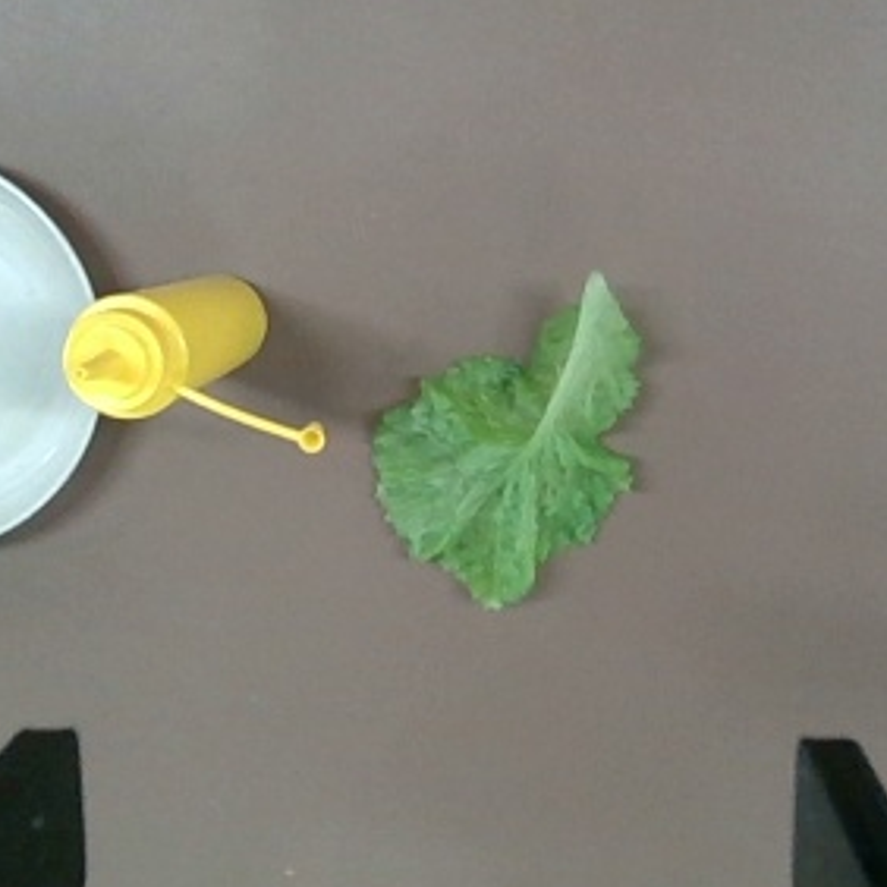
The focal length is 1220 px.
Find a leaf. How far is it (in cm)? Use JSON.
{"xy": [498, 476], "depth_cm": 59.1}
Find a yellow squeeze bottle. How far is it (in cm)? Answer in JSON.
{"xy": [139, 350], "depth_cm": 44.9}
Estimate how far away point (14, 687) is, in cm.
62.5
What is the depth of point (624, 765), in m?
0.62
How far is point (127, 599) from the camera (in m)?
0.62
